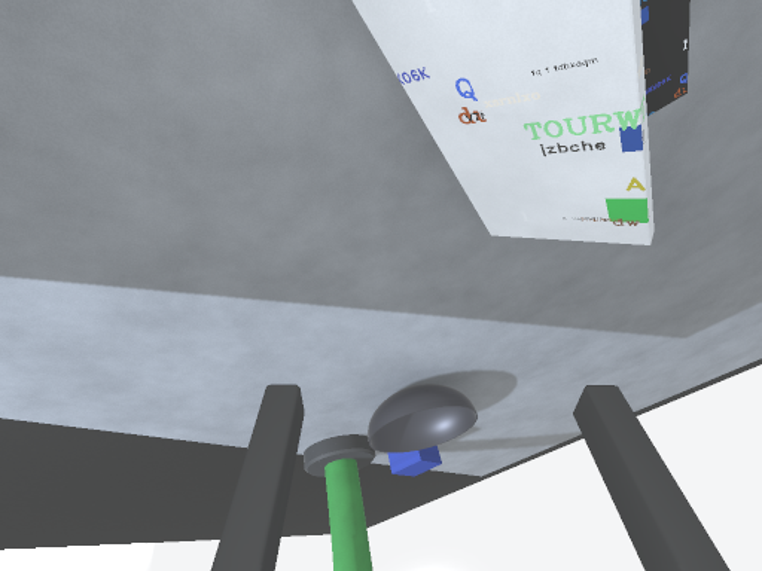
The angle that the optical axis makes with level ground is 39°.
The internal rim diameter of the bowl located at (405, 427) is 112 millimetres.
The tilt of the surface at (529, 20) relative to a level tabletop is 42°.
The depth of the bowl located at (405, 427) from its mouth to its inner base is 37 millimetres.
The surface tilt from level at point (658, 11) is 0°.
